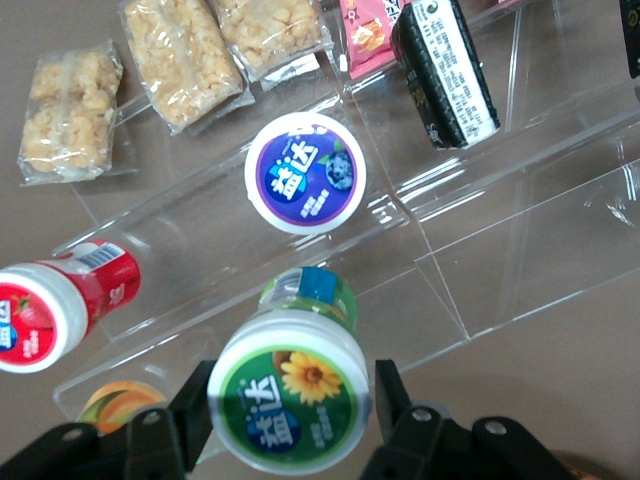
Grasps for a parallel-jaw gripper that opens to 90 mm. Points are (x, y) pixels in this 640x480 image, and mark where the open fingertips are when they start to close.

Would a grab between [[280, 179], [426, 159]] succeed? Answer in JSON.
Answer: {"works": false, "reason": "finger_hits_object"}

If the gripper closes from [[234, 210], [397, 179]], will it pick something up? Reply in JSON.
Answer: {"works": true}

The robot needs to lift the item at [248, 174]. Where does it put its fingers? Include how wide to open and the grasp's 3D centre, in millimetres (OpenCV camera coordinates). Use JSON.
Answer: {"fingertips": [[276, 103], [341, 239]], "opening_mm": 77, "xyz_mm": [-7, -35, 201]}

